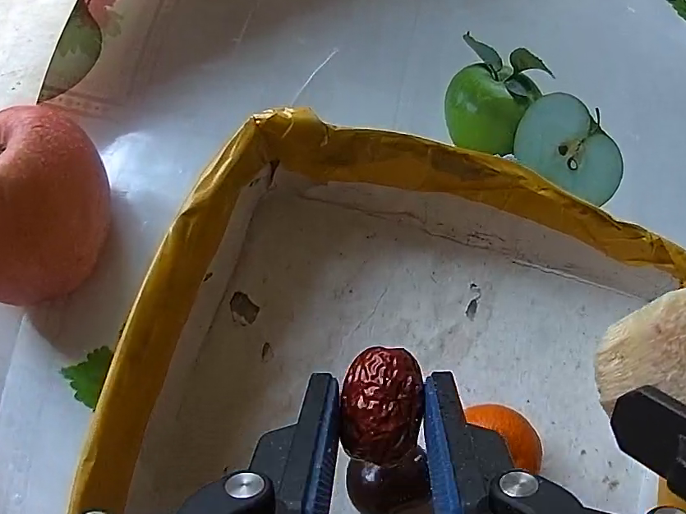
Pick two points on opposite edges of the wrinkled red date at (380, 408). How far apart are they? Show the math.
Actual size ≈ 2.9 cm
Edge pixels: (379, 464), (383, 347)
Apparent size = √((383 − 379)² + (464 − 347)²) = 117 px
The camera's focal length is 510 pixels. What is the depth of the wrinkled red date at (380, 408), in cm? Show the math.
Depth = focal length × actual size / apparent size = 510 × 2.9 / 117 = 12.6 cm
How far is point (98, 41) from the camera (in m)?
0.190
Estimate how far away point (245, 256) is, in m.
0.183
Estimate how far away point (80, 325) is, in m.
0.169
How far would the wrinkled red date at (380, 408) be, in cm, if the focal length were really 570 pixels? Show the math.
Depth = focal length × actual size / apparent size = 570 × 2.9 / 117 = 14.1 cm
